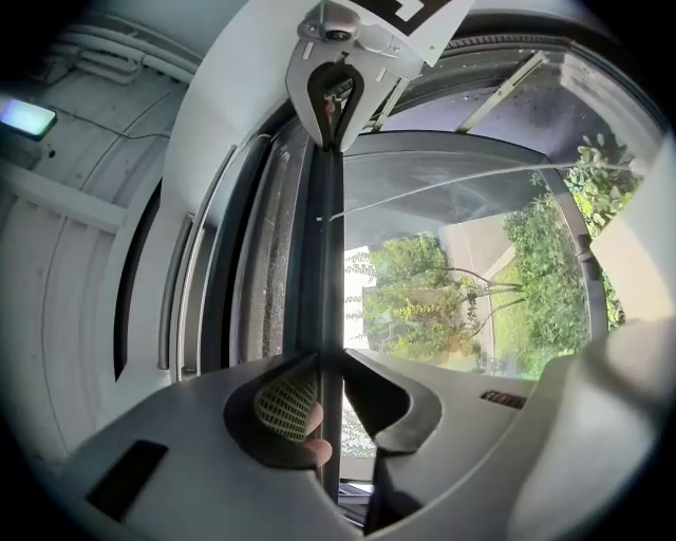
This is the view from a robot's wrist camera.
Prompt: camera to point (348, 146) distance pls
(in metres) A rough figure will do. Number only.
Response: 0.15

Prompt: camera to point (305, 217) distance pls
(in metres) A rough figure will do. Number only.
Response: 0.13

Prompt: camera to point (391, 136) distance pls
(in metres) A rough figure will do. Number only.
Response: 0.30

Prompt: camera to point (204, 347) distance pls
(in metres) A rough figure will do. Number only.
Response: 0.18

Prompt: camera to point (325, 301) distance pls
(in metres) A rough figure will do. Number only.
Response: 0.11

Prompt: camera to point (219, 354) distance pls
(in metres) A rough figure will do. Number only.
Response: 0.18

Prompt: Is point (295, 230) nearer than 0.27 m to the camera or not? Return a boolean.
Response: True

Prompt: Can you estimate how far point (305, 217) is from point (204, 347)? (in metres) A rough figure will do. Number only.
Response: 0.23

